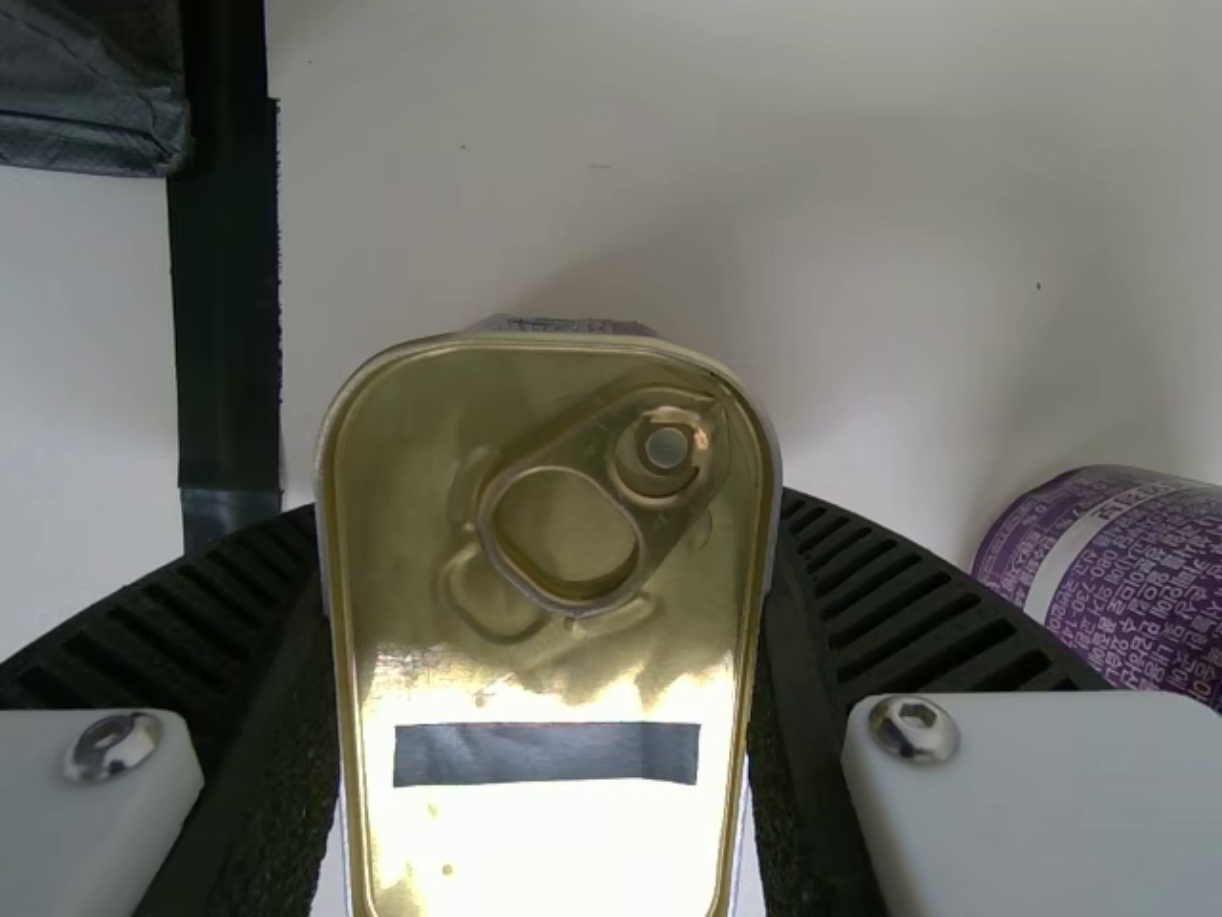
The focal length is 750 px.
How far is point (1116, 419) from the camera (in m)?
0.150
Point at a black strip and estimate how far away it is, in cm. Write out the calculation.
Location: (447, 753)
Endpoints: (395, 755), (697, 753)
Size in the image = √((697 − 395)² + (755 − 753)²) = 302 px
Actual size ≈ 3.7 cm
Distance = focal length × actual size / size in the image = 750 × 3.7 / 302 = 9.2 cm
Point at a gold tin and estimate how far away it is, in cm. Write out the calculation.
Location: (548, 505)
Endpoints: (333, 624), (757, 624)
Size in the image = 757 − 333 = 424 px
Actual size ≈ 5.0 cm
Distance = focal length × actual size / size in the image = 750 × 5.0 / 424 = 8.8 cm
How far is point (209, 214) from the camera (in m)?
0.129
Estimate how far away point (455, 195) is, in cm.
13.2
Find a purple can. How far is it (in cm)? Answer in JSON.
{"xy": [1104, 553], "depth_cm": 12.8}
